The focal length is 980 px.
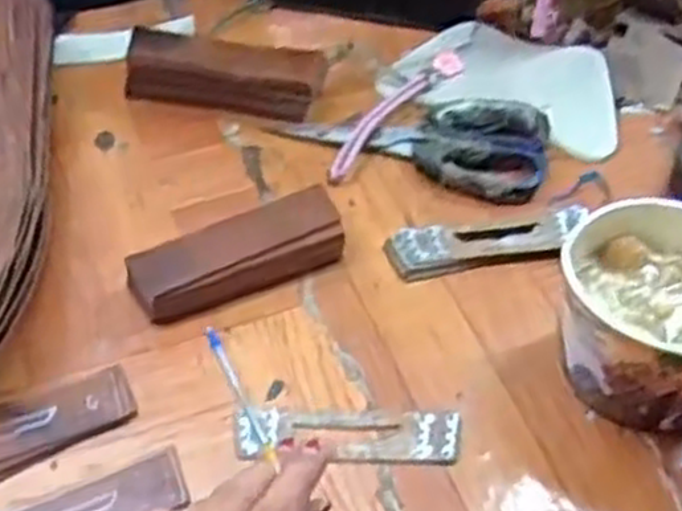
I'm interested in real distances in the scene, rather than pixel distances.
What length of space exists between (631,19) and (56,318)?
466 mm

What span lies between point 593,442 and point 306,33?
0.401m

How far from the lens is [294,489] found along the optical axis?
1.216 feet

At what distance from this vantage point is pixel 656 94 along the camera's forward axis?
0.691 m

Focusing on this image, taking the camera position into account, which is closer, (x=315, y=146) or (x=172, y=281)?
(x=172, y=281)

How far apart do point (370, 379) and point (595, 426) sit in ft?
0.375

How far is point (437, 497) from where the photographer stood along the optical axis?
466 millimetres

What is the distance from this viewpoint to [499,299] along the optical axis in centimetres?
55.0

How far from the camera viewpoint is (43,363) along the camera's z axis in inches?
19.95

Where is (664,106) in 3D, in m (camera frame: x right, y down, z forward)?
(0.221, -0.102, 0.685)

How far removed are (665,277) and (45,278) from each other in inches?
13.13

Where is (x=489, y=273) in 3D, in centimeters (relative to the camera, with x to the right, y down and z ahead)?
(8.4, 1.0, 56.3)

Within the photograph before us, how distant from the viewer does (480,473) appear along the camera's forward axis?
475 millimetres

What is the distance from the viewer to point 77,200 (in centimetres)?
60.3

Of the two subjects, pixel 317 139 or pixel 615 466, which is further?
pixel 317 139

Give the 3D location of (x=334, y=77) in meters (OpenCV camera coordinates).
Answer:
(-0.005, -0.126, 0.694)

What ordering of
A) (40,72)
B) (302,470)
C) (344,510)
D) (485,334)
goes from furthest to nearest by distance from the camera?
(40,72) > (485,334) > (344,510) > (302,470)

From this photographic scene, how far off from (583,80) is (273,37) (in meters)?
0.236

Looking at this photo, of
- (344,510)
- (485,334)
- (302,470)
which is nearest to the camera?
(302,470)

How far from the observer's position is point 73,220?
1.938ft

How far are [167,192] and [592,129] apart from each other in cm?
28.1

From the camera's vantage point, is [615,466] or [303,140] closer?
[615,466]

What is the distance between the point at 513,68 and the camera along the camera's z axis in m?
0.693
